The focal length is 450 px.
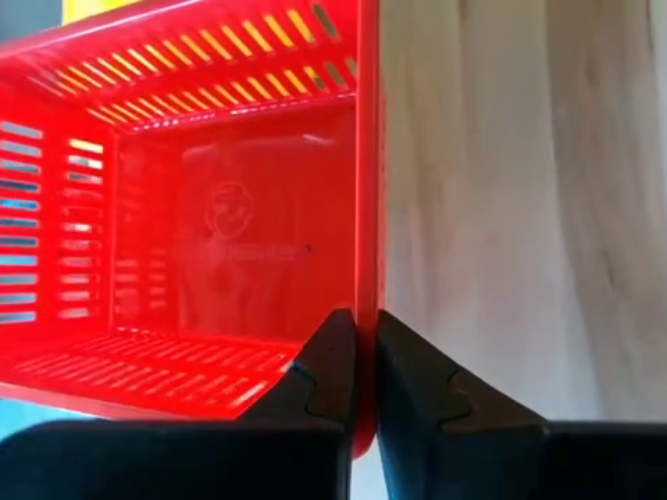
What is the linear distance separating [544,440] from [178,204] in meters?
0.207

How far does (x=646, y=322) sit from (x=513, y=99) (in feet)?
0.413

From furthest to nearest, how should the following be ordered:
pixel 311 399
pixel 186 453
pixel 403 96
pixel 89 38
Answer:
pixel 403 96 → pixel 89 38 → pixel 311 399 → pixel 186 453

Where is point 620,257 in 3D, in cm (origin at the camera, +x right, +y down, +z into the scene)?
(13.3, 0.4, 20.8)

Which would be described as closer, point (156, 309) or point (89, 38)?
point (89, 38)

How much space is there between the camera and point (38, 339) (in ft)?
0.648

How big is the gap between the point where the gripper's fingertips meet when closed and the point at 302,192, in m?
0.096

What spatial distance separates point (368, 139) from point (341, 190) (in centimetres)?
8.0

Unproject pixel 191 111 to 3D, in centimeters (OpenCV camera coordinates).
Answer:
(-6.6, -6.4, 20.8)

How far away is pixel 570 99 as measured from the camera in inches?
8.76

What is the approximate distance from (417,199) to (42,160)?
190mm

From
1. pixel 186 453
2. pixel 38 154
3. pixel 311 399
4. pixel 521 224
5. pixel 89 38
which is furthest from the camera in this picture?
pixel 521 224

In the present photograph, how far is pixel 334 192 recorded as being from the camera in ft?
0.609

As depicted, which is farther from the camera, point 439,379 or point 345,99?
point 345,99

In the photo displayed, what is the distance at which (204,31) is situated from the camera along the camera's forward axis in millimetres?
155

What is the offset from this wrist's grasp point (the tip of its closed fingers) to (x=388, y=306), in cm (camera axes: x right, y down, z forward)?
(2.3, 1.3, 15.5)

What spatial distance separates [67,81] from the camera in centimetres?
18.9

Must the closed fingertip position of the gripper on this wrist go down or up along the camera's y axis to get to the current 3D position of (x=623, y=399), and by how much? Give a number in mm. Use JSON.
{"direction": "down", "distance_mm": 48}

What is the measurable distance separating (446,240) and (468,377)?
0.608 ft

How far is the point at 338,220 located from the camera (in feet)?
0.603

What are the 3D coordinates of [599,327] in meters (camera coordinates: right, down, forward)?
(0.125, 0.036, 0.210)

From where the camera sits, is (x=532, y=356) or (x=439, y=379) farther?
(x=532, y=356)

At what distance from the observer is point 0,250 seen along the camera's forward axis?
186 mm

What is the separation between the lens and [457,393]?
0.065 metres

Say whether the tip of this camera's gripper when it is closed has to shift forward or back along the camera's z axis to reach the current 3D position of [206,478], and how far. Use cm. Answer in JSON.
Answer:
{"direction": "back", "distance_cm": 7.5}

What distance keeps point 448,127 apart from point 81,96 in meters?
0.186

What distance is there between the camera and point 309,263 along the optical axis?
0.615 feet
